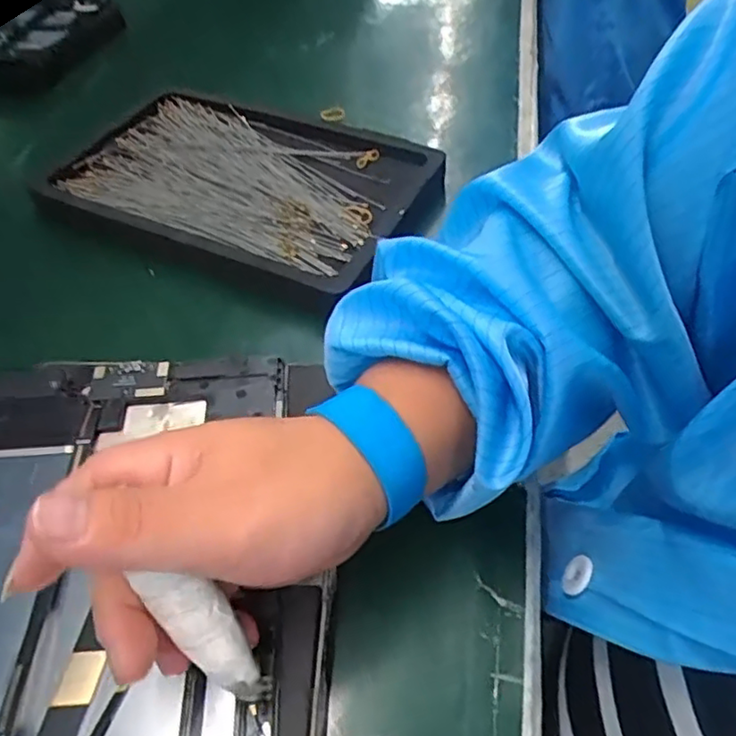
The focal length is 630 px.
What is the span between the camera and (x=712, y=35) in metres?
0.22

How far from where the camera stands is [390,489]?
0.21 meters

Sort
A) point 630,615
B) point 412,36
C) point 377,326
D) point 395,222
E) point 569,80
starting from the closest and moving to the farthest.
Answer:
point 377,326, point 630,615, point 395,222, point 569,80, point 412,36

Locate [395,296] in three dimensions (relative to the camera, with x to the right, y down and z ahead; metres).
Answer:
(0.010, -0.026, 0.223)

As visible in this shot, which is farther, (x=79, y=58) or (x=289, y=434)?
(x=79, y=58)

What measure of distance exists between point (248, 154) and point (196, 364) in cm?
19.3

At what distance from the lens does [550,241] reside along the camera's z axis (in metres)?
0.25

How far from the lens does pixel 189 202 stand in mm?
407

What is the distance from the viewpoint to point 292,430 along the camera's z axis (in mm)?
210

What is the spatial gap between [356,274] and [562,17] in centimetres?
61.0

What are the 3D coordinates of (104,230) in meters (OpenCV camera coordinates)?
(-0.167, -0.088, 0.397)

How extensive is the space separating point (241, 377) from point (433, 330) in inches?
4.59

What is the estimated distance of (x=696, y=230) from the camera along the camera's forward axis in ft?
0.72

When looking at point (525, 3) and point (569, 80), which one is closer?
point (525, 3)

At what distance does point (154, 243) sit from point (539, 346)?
25.9 centimetres

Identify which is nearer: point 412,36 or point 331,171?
point 331,171

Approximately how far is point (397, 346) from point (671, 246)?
107mm

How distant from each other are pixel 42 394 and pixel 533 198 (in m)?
0.24

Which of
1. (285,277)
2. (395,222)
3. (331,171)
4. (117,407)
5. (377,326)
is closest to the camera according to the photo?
(377,326)

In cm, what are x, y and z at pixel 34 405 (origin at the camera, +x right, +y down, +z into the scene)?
(-15.7, 1.8, 29.5)

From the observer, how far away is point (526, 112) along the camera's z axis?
49.5cm

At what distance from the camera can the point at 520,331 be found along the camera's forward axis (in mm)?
221

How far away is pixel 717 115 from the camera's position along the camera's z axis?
20.8cm
